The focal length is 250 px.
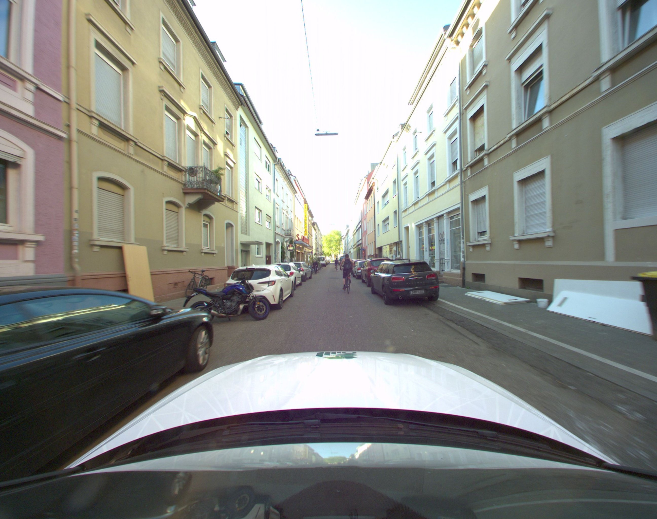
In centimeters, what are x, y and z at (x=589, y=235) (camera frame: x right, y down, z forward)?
(574, -50, 550)

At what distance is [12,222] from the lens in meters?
4.92

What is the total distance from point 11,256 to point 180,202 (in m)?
5.62

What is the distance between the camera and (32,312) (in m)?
1.82

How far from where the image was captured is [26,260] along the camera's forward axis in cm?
496

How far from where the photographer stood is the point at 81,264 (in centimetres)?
598

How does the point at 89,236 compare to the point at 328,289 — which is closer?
the point at 89,236

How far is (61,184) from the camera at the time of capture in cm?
562

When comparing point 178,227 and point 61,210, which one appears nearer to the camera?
point 61,210

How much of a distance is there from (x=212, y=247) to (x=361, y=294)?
8013mm

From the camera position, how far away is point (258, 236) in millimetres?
20304

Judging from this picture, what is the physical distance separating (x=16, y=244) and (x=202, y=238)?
6807 mm

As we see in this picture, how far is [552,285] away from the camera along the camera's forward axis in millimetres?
6356

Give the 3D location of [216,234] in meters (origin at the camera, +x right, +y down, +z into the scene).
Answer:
(-6.17, -1.23, 12.95)

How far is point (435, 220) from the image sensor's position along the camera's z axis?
548 inches

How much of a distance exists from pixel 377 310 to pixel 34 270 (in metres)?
7.83

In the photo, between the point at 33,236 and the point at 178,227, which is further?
the point at 178,227

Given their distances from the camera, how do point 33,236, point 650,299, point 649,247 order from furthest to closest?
point 33,236
point 649,247
point 650,299

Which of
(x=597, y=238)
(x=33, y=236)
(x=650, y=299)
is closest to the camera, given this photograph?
(x=650, y=299)

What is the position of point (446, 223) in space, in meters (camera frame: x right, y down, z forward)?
(5.87, -1.75, 12.69)

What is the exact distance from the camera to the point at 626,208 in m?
4.96

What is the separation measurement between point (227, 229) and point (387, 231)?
51.5 feet

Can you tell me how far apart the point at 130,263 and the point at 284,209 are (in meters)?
24.3
